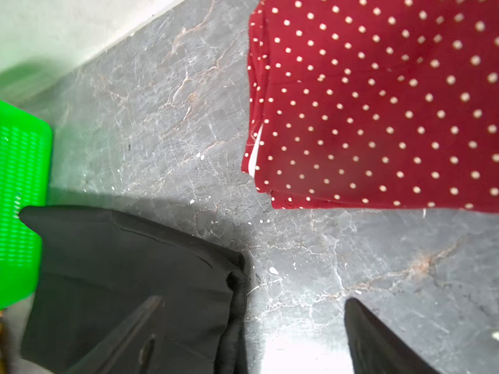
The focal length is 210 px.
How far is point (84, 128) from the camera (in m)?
0.36
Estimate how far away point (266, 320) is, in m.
0.20
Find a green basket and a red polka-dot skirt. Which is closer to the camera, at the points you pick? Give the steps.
Green basket: at (9, 138), depth: about 33.1 cm
Red polka-dot skirt: at (409, 99), depth: about 12.6 cm
Depths: 12.6 < 33.1
Answer: red polka-dot skirt
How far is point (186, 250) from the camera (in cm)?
22.9
